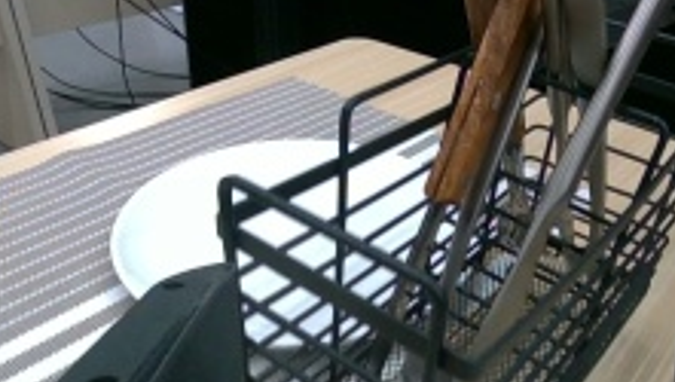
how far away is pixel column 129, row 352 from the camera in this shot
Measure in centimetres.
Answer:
The depth is 7.2 cm.
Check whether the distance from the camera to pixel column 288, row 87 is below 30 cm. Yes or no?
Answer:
No
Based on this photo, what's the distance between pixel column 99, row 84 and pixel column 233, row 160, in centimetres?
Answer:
191.9 cm
